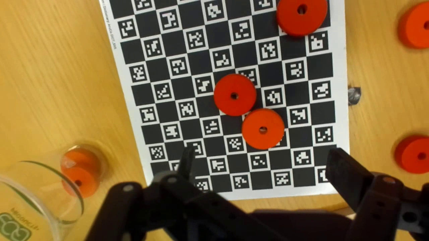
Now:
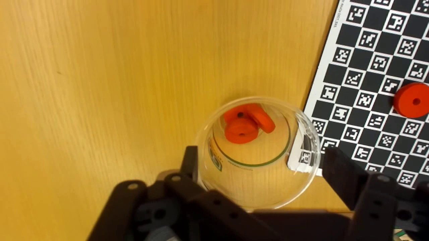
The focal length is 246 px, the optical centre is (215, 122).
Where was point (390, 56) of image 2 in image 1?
[185, 55]
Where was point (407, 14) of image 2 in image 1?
[175, 7]
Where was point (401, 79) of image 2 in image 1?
[210, 74]
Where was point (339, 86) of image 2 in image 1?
[153, 104]
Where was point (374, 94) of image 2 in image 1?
[193, 99]
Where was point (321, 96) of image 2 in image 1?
[143, 120]
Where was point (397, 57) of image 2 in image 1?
[192, 53]
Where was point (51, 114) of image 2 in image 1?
out of view
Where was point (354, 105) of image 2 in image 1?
[180, 118]
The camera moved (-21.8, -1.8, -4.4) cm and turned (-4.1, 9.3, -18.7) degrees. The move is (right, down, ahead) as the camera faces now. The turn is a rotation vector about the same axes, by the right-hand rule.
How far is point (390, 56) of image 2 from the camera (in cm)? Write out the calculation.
Match in image 1: (185, 55)
Lens distortion: small
Corrected for the turn = (185, 55) rotated by (4.1, -9.3, 18.7) degrees = (170, 21)
Shift in x = 170 - 390 = -220 px
Pixels from centre = 170 - 215 = -45 px
Depth = (focal length * move right - pixels from centre * move ahead) / shift = (246 * (-21.8) - (-45) * (-4.4)) / (-220) = (-5362.8 - 198) / (-220) = -5560.8 / (-220) = 25.3 cm
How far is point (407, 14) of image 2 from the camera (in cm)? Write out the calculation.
Match in image 1: (175, 7)
Lens distortion: small
Corrected for the turn = (175, 7) rotated by (4.1, -9.3, 18.7) degrees = (176, -33)
Shift in x = 176 - 407 = -231 px
Pixels from centre = 176 - 215 = -39 px
Depth = (focal length * move right - pixels from centre * move ahead) / shift = (246 * (-21.8) - (-39) * (-4.4)) / (-231) = (-5362.8 - 171.6) / (-231) = -5534.4 / (-231) = 24.0 cm
